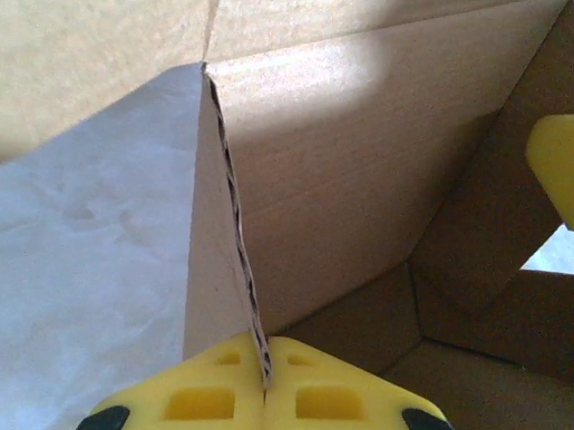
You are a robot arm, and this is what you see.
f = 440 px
For this photo, is pixel (450, 179) or pixel (459, 342) closer to the camera?
=> Pixel (450, 179), by the look of it.
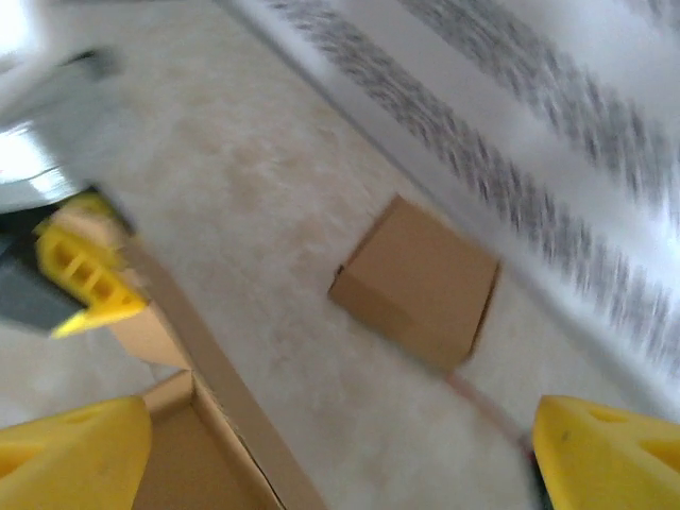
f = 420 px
For this photo, is pixel (117, 476) or pixel (600, 151) closer to the camera?
=> Pixel (117, 476), by the look of it.
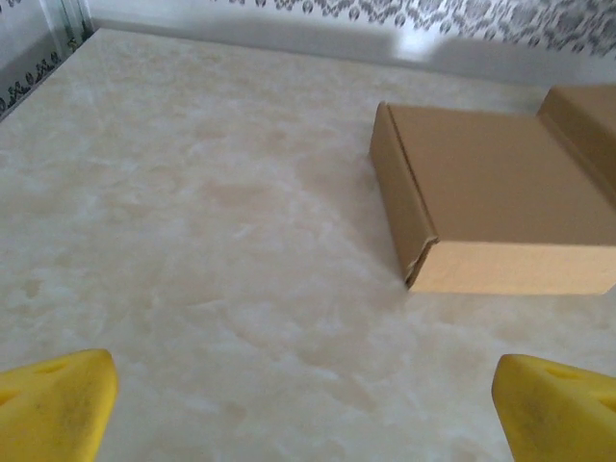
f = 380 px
For this photo, is pixel (328, 185) or pixel (293, 107) closer to the camera?
=> Pixel (328, 185), by the look of it.
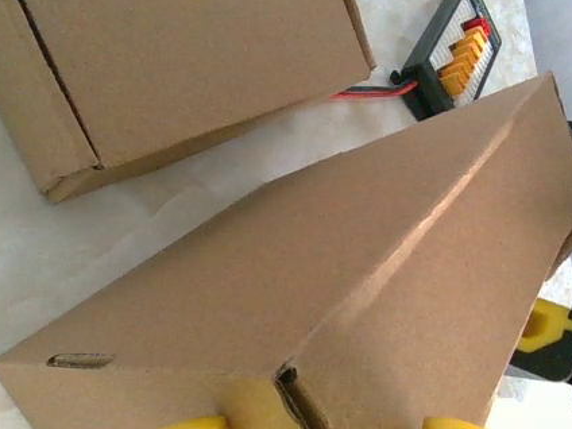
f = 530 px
For this photo, is pixel (217, 165) or pixel (366, 367) closer to the camera?
=> Pixel (366, 367), by the look of it.
